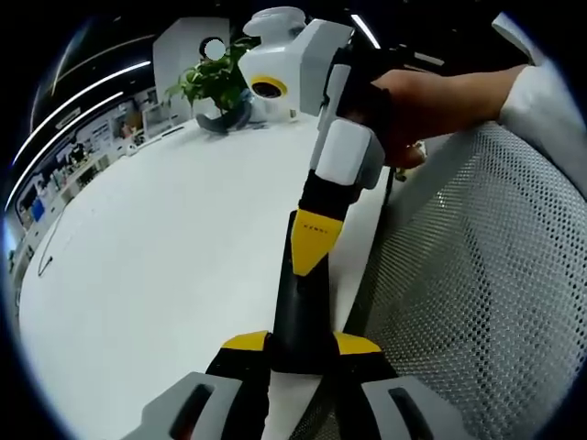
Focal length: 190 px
What's the camera's distance to pixel column 265, row 111?
a. 89.9 cm b. 162.5 cm c. 27.5 cm d. 49.8 cm
d

Which of these is closer to the viewer: pixel column 345, row 339 or pixel column 390, row 152?
a. pixel column 345, row 339 b. pixel column 390, row 152
a

What is the distance between the camera and pixel column 238, row 311?
a. 25.1 cm b. 13.5 cm
b

